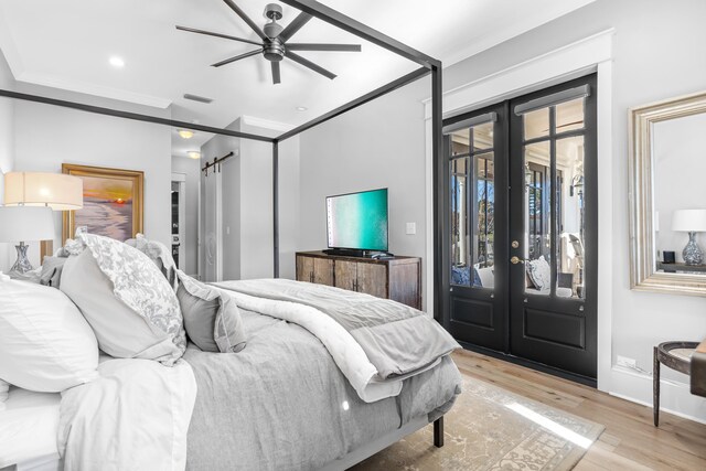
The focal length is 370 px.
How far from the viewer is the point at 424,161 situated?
11.5ft

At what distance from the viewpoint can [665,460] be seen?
67.7 inches

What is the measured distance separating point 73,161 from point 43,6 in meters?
1.74

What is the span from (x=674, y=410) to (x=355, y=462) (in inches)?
78.6

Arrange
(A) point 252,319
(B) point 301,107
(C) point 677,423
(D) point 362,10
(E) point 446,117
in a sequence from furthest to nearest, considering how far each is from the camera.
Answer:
1. (B) point 301,107
2. (E) point 446,117
3. (D) point 362,10
4. (C) point 677,423
5. (A) point 252,319

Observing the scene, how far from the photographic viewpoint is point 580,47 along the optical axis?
8.29 feet

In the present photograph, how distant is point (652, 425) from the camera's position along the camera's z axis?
2021 mm

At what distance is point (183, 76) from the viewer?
375 cm

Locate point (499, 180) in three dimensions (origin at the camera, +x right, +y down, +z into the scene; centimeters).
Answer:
(125, -47, 314)

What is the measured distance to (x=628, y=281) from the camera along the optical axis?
234 cm

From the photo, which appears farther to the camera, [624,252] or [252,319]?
[624,252]

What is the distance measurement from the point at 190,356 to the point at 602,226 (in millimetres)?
2555

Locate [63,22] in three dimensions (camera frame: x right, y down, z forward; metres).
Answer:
(-2.20, -1.62, 2.80)

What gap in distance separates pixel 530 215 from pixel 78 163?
14.8 feet

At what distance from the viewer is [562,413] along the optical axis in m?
2.15

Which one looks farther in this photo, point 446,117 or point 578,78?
point 446,117

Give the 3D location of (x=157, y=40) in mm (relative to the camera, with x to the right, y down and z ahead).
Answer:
(-1613, -1608, 3033)

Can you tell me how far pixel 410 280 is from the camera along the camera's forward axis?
3.42 m

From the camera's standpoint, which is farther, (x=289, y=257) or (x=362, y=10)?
(x=289, y=257)

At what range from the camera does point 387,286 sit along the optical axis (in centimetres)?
320

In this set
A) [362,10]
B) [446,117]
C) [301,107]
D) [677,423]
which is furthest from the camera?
[301,107]

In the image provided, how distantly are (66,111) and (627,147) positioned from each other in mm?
5045

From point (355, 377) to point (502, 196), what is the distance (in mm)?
2369
